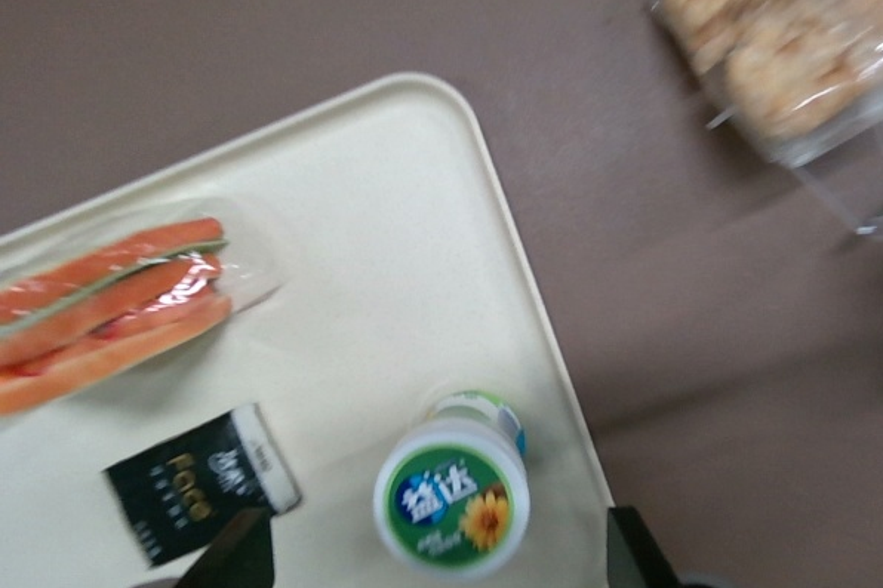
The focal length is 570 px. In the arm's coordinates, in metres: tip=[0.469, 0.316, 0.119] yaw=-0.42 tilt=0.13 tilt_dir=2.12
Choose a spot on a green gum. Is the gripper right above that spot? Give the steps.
Green gum: pixel (452, 495)
Spot straight below the gripper: (459, 481)
Offset right in the image ≈ -0.002 m
Offset up in the image ≈ -0.004 m
Image right, in the arm's axes = (cos(yaw), sin(yaw)) = (cos(-0.42), sin(-0.42)) = (0.913, -0.408)
Image up, in the arm's axes = (-sin(yaw), cos(yaw)) = (0.408, 0.913)
Move = offset right × image right + offset up × image up = -0.002 × (0.913, -0.408) + (-0.004) × (0.408, 0.913) = (-0.003, -0.003) m
Goal = tip + move = (0.469, 0.316) + (-0.003, -0.003) = (0.466, 0.313) m
Length of the move = √((-0.003)² + (-0.003)²) = 0.004 m
Lined up (within 0.02 m)? 0.004 < 0.02, so yes
